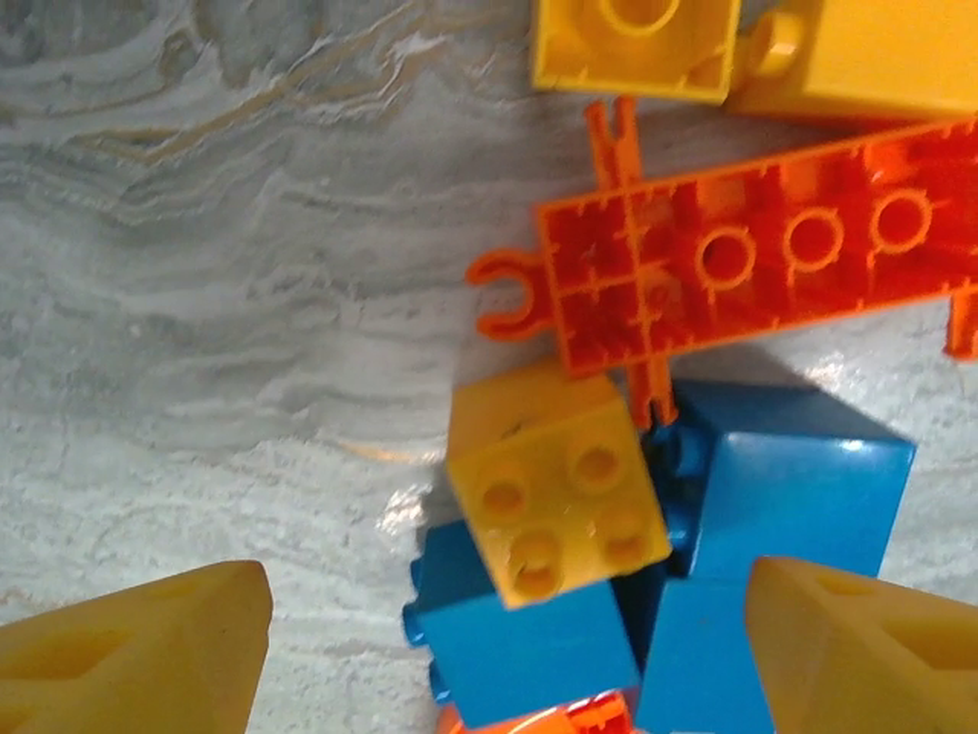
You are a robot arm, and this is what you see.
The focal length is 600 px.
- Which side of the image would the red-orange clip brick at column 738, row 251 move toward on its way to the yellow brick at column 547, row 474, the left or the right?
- left
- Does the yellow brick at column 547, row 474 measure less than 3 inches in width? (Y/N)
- Y
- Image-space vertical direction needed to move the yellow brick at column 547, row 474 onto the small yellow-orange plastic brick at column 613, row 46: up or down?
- up
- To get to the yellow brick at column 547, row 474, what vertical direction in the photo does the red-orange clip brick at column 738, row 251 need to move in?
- down
